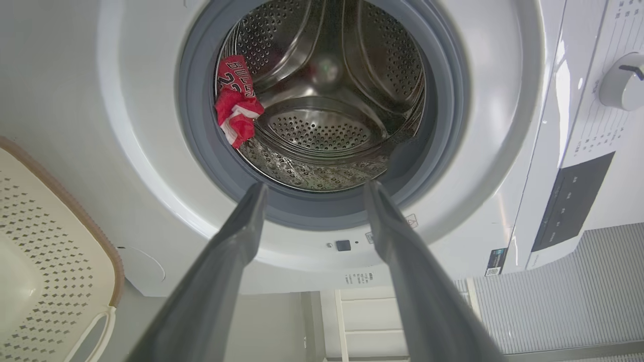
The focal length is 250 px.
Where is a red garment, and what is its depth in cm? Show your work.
Location: (238, 106)
Opposite edges: (220, 62), (249, 137)
Apparent size = √((249 − 220)² + (137 − 62)²) = 80 px
True size ≈ 12.3 cm
Depth = focal length × true size / apparent size = 250 × 12.3 / 80 = 38.4 cm
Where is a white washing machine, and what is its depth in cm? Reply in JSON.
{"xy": [108, 62], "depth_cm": 27.4}
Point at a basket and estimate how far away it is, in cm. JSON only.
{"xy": [61, 267], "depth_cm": 36.7}
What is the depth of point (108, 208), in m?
0.389
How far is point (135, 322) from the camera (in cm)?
52.7
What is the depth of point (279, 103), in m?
0.695
